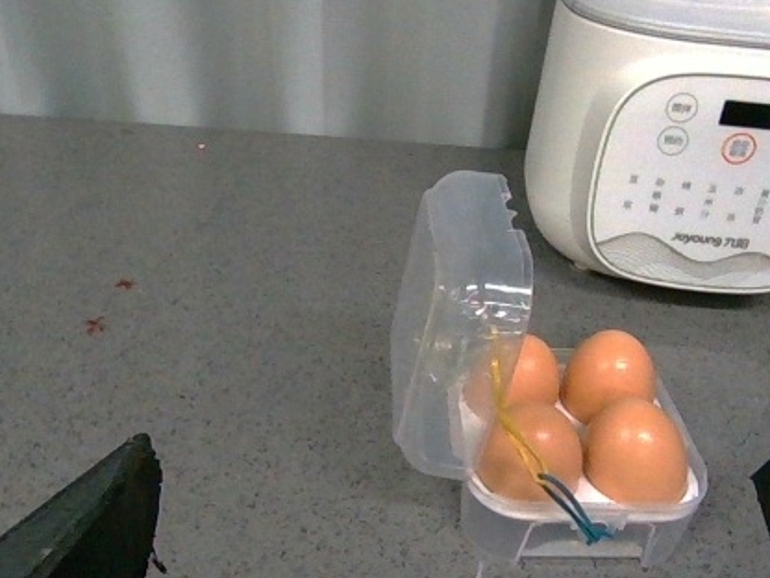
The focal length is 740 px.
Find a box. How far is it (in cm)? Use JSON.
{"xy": [465, 291], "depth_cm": 24.2}
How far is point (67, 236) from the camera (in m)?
0.52
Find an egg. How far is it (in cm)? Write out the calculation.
Location: (635, 452)
Opposite edges: (635, 397), (635, 502)
Span in pixels = 502 − 397 = 105 px
Physical span ≈ 4.3 cm
Distance from the camera = focal length × physical span / span in pixels = 740 × 4.3 / 105 = 30.3 cm
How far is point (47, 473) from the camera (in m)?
0.33
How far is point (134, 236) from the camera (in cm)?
52.7
